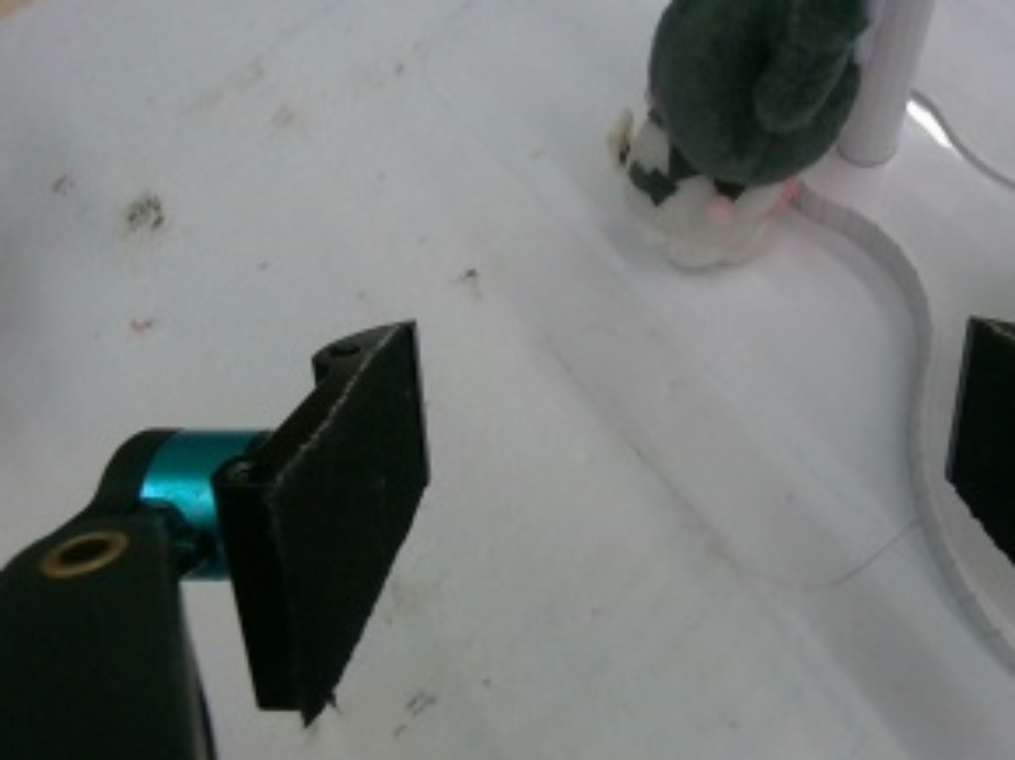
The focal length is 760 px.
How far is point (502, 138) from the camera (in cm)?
30.6
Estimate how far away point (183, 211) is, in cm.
31.9
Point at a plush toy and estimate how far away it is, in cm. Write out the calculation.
Pixel: (761, 47)
Endpoints: (654, 45), (842, 122)
Size in the image = √((842 − 654)² + (122 − 45)²) = 203 px
True size ≈ 5.3 cm
Depth = focal length × true size / size in the image = 760 × 5.3 / 203 = 19.8 cm
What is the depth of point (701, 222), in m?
0.24
